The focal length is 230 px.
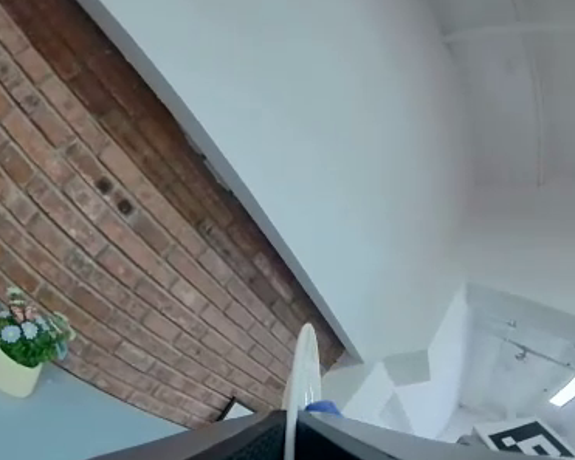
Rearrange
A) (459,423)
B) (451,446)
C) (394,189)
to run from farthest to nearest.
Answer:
(459,423), (394,189), (451,446)

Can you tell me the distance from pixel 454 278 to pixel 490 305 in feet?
1.122

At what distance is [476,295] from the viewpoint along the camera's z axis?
42.37 inches

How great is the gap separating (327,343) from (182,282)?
0.704 meters

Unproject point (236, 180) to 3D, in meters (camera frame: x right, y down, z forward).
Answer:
(-0.120, -0.120, 0.565)

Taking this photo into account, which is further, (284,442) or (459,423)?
(459,423)

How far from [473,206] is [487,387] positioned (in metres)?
3.411

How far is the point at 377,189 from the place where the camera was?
2.749 feet

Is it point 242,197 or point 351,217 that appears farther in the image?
point 351,217

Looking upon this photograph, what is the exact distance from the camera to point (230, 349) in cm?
68.4

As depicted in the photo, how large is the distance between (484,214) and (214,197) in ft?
5.614

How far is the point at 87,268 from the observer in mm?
459

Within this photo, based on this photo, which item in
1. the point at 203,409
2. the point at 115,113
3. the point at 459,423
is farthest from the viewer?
the point at 459,423

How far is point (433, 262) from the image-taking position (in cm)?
120.7

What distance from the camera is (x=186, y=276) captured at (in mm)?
607

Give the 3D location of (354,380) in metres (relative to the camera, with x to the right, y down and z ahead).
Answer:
(0.310, 0.661, 0.877)

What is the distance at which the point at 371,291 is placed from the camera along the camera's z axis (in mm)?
878

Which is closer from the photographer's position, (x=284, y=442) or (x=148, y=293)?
(x=284, y=442)

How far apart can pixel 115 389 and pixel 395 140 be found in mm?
1283

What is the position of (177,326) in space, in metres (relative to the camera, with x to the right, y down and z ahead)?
(-0.319, 0.261, 0.588)

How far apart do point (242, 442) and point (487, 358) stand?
3.881 metres

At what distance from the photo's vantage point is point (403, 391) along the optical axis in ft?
3.913

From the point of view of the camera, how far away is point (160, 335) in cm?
55.8
